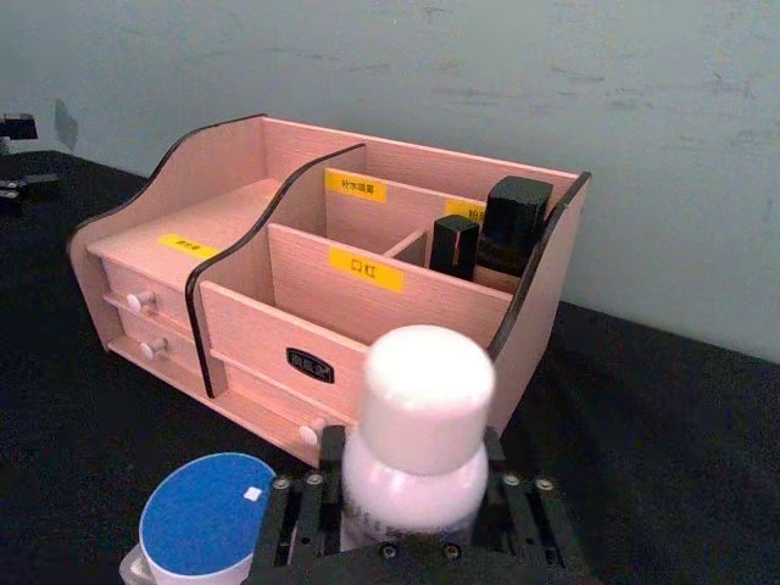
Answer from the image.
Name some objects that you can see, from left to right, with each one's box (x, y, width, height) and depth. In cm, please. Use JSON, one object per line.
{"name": "pink wooden organizer", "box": [68, 116, 522, 348], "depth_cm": 30.3}
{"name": "black cosmetic bottle", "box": [477, 176, 75, 102], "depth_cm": 23.1}

